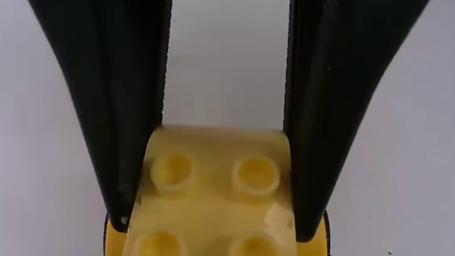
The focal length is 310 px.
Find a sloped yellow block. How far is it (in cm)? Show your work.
Position in the image: (211, 238)
Opposite edges: (133, 211), (293, 224)
Size in pixels = sqrt((293 - 133)^2 + (224 - 211)^2) = 161 px
Actual size: about 3.4 cm
Depth = focal length * actual size / size in pixels = 310 * 3.4 / 161 = 6.5 cm
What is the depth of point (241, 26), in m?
0.18
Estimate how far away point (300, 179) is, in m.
0.06
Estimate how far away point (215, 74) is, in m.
0.15
